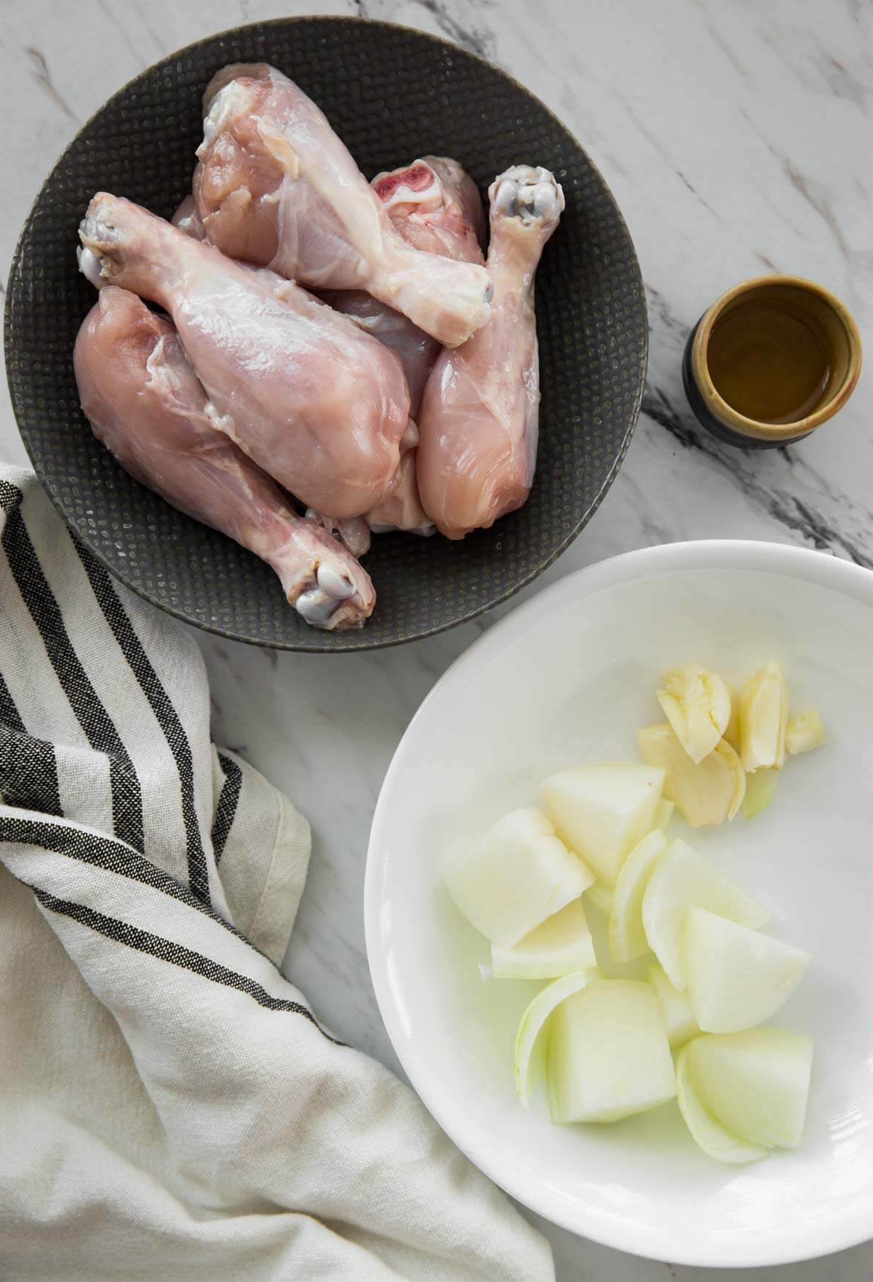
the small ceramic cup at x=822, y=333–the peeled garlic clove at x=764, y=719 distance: 12.8 centimeters
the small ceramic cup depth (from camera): 48.6 centimeters
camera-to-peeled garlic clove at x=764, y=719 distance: 49.2 centimeters
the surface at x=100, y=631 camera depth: 49.1 centimeters
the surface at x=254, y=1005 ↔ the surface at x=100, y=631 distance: 13.2 centimeters
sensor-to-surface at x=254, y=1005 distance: 48.3 centimeters
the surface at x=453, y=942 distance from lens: 49.8 centimeters
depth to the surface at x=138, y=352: 44.7 centimeters
